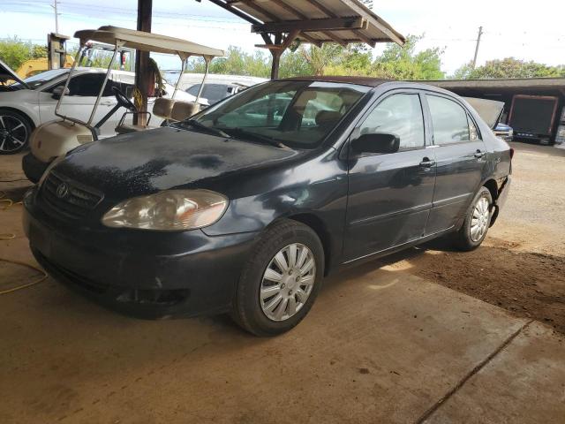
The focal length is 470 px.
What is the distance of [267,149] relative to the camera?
3041 millimetres

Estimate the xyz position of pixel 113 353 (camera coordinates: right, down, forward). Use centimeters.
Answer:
(-94, 78, 261)

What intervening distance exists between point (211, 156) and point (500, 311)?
2444 millimetres

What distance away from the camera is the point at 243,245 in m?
2.50

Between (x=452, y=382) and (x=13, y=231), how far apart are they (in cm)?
386

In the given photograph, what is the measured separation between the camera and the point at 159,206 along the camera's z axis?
7.95ft

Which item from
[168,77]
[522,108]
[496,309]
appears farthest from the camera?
[522,108]

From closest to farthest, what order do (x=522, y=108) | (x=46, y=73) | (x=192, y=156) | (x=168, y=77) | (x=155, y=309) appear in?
(x=155, y=309), (x=192, y=156), (x=46, y=73), (x=168, y=77), (x=522, y=108)

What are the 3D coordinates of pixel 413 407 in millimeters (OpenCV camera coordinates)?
(662, 987, 2375)

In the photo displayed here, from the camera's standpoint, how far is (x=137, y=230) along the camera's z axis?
2.36 metres

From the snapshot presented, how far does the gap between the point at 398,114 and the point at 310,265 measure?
1.49 metres

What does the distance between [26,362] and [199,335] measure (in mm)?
934

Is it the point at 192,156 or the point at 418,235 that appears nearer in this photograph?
the point at 192,156

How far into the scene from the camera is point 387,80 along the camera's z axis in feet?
12.2

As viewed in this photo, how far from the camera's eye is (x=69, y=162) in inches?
116

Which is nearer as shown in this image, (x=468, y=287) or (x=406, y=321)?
(x=406, y=321)

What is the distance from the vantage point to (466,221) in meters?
4.64

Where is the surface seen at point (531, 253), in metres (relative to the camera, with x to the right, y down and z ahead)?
(2.62, 0.44, 4.95)

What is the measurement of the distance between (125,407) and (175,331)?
2.36ft

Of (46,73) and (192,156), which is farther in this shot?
(46,73)

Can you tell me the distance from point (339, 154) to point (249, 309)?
1.15 metres

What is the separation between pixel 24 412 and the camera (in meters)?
2.12

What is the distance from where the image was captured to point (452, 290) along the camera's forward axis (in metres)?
3.89
